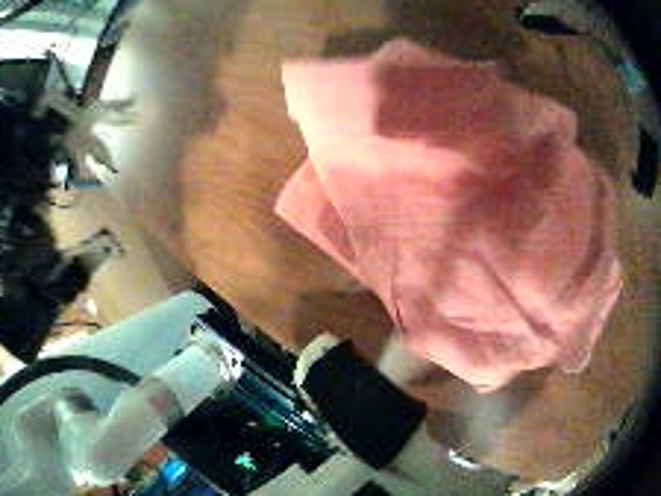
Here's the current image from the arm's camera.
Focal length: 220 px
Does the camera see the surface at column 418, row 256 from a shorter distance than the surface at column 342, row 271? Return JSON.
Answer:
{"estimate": true}
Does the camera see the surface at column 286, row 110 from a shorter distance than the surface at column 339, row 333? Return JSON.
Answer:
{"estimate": true}
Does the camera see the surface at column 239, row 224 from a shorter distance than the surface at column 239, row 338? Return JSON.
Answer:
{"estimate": true}
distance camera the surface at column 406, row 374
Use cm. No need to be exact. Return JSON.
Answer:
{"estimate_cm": 22}
